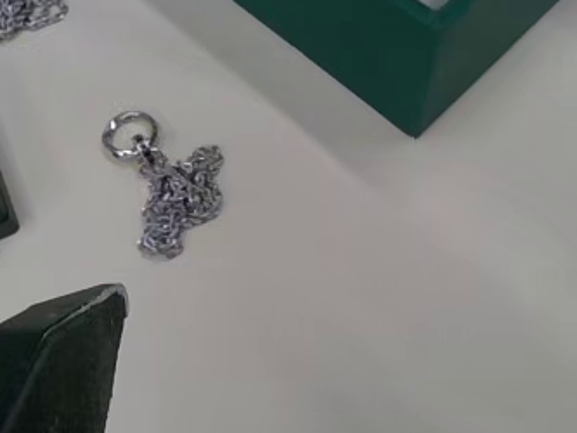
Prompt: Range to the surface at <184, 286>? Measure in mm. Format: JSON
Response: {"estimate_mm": 223}

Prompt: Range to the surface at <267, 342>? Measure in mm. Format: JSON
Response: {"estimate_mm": 213}

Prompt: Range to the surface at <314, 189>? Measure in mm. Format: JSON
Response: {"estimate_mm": 231}

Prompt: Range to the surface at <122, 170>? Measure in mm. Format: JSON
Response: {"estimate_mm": 237}

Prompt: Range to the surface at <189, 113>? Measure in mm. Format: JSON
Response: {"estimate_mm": 245}

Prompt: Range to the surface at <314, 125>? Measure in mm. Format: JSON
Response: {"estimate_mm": 240}

